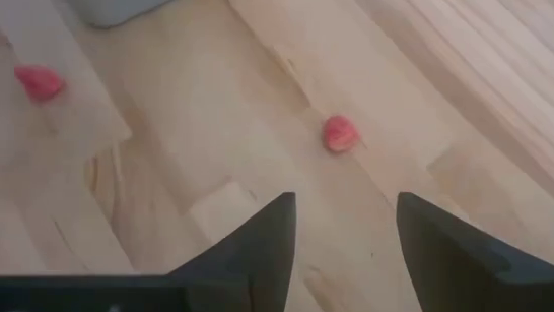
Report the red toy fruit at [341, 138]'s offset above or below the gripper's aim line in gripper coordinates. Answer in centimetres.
down: 3.3 cm
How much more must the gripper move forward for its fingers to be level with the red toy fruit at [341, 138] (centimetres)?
~15.8 cm
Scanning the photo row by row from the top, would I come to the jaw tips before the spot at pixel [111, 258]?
yes
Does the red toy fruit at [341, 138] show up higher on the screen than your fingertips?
yes
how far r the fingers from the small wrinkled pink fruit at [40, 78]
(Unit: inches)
~11.6 in
